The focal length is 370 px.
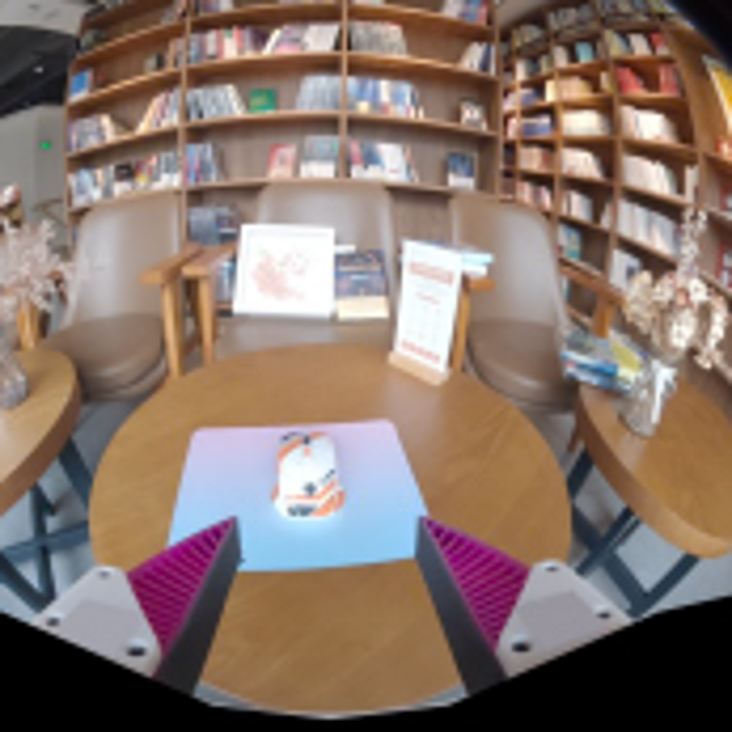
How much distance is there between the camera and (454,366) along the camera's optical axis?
0.966m

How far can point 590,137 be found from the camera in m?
1.838

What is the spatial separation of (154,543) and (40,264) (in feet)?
1.435

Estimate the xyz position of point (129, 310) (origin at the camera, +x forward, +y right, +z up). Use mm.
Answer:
(1039, -778, 194)

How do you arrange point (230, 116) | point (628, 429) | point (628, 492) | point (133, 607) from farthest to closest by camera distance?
point (230, 116) → point (628, 429) → point (628, 492) → point (133, 607)

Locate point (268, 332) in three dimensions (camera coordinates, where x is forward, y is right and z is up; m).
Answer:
(0.957, -0.256, 0.092)

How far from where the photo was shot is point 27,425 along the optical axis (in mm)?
381

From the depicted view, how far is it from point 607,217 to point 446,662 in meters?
2.659

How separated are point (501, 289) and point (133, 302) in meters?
1.228

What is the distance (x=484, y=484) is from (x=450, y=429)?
4.11 inches

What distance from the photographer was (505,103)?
9.566 feet

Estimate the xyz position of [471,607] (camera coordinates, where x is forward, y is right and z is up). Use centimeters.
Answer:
(8.5, 3.2, -6.7)

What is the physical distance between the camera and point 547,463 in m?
0.443

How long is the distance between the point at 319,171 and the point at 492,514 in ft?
6.045

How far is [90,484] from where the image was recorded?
598 millimetres

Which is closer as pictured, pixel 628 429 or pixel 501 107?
pixel 628 429

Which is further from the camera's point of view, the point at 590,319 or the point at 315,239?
the point at 590,319

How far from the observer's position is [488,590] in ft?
0.303

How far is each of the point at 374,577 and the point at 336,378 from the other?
344mm

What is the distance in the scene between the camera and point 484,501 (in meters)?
0.383

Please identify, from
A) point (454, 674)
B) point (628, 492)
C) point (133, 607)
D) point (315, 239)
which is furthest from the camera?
point (315, 239)

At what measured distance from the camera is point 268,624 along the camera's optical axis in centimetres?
24.1
